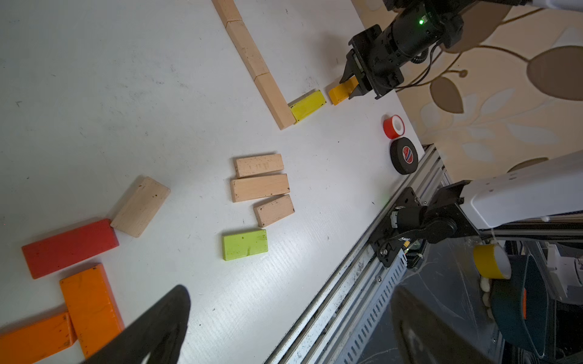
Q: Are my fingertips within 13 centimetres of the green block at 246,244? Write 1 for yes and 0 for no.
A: 0
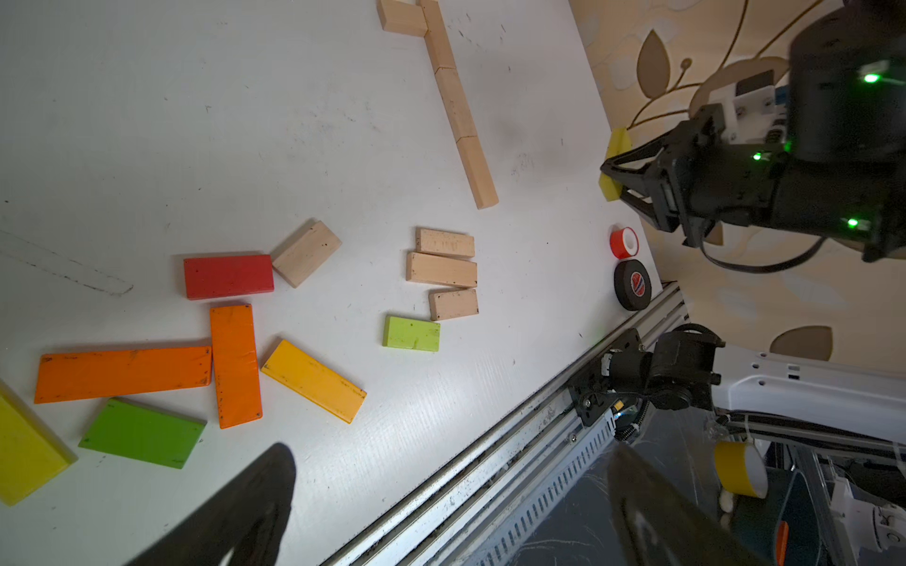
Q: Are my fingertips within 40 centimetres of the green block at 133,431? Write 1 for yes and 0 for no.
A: 1
